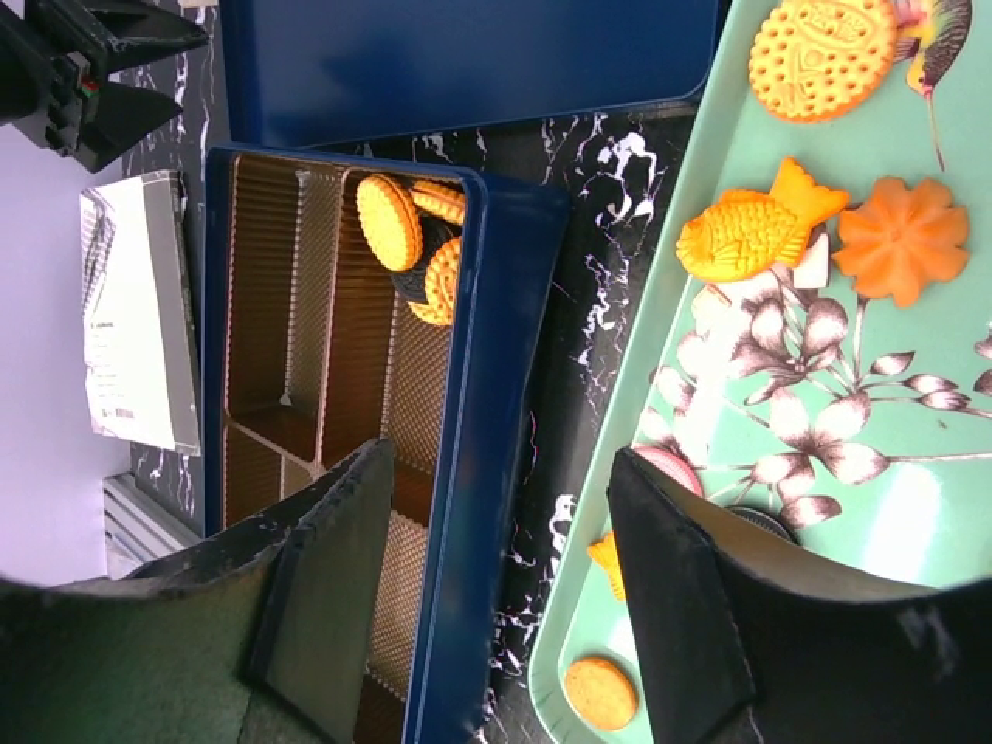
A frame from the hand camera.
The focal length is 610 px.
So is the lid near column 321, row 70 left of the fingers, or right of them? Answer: Left.
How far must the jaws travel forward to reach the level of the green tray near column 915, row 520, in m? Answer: Approx. 0.026 meters.
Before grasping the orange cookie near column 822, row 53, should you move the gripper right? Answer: Yes.
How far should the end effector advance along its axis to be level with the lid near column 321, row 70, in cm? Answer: Approx. 33.5 centimeters.
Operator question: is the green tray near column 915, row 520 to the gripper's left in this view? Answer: No.
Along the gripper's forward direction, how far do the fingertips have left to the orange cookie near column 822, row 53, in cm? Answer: Approx. 14.5 centimeters.
